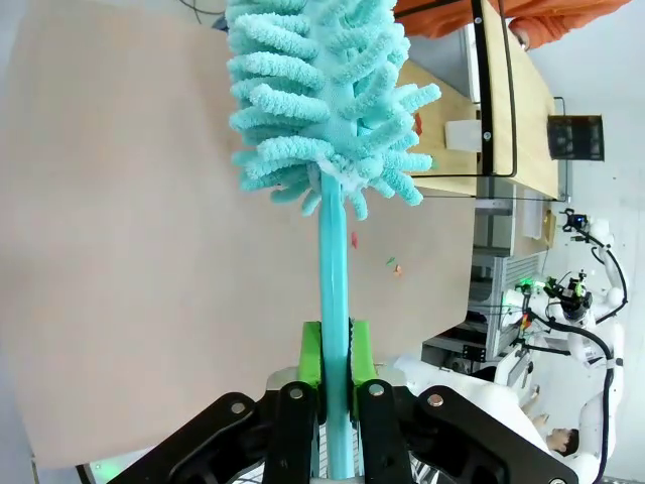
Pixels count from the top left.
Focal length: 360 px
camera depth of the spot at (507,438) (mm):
83
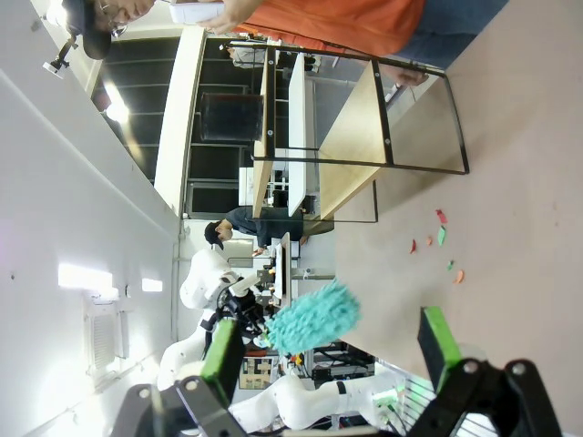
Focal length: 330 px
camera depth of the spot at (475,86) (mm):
462
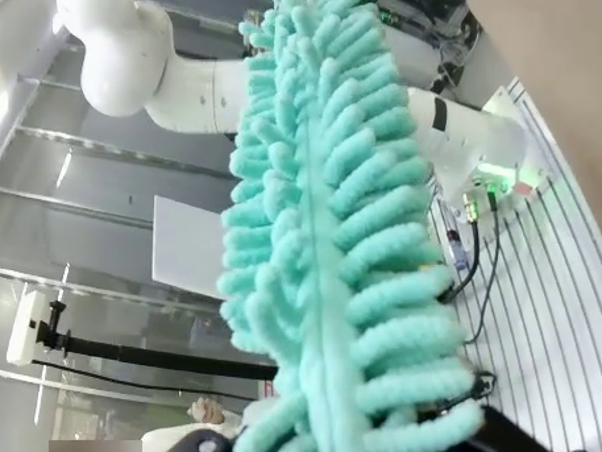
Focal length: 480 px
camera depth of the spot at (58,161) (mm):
2749
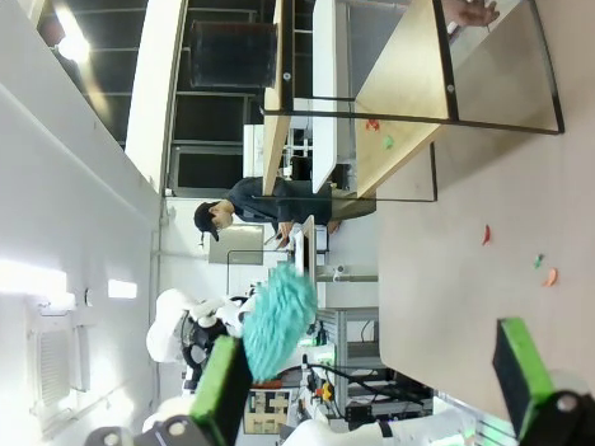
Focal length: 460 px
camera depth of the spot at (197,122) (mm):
5928
